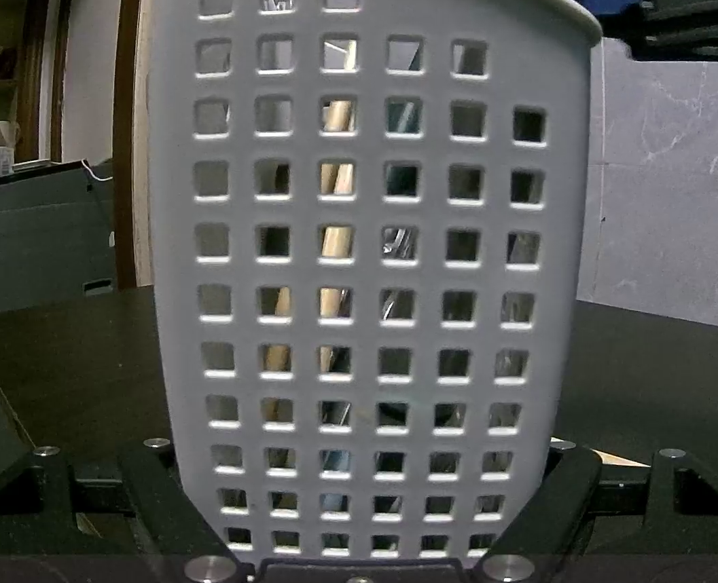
Input: Kindly provide the distance between the spot at 226,339 and the spot at 324,242. [inches]
Output: 0.9
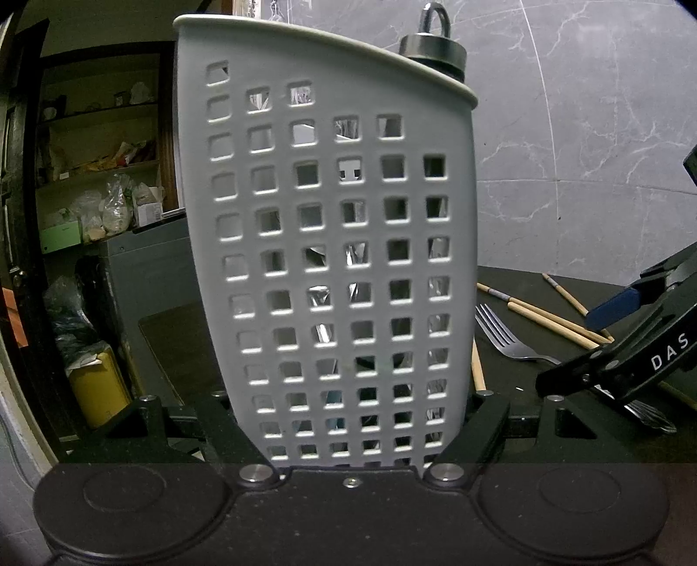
Input: Kindly provide the distance between the spot at 364,352 and the spot at 108,82. [inches]
Output: 84.8
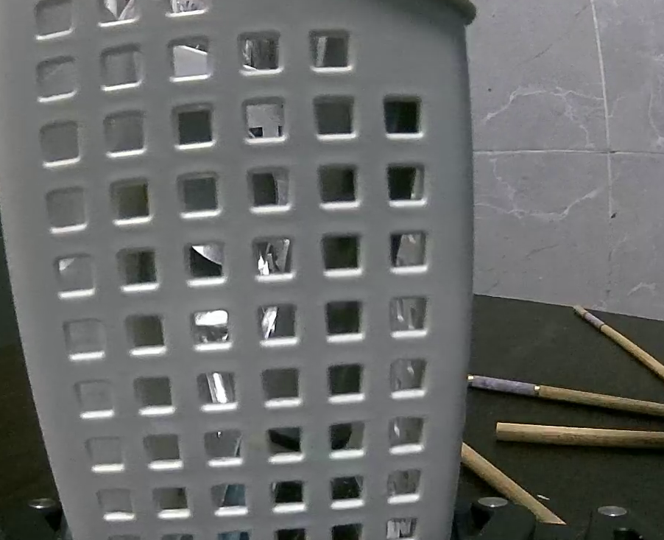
Input: Kindly provide the distance between the spot at 537,407 and the spot at 505,349. [inches]
Output: 4.0
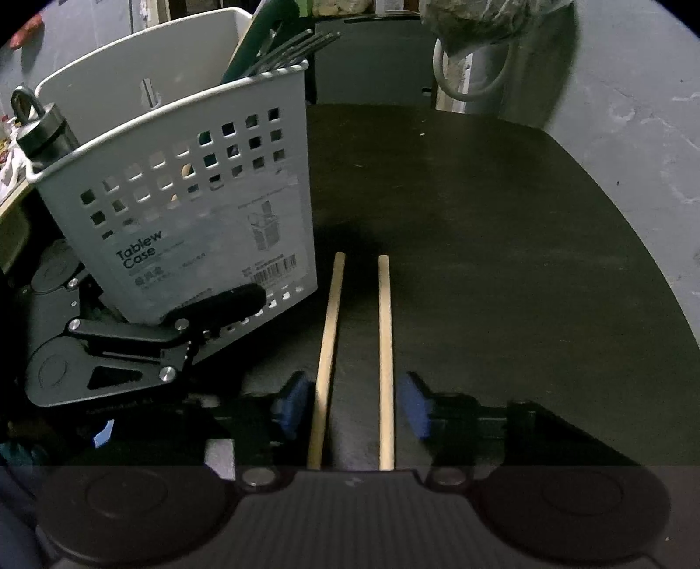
Input: Kindly provide the distance between the spot at 281,350 and the spot at 136,296. [inches]
Output: 3.5
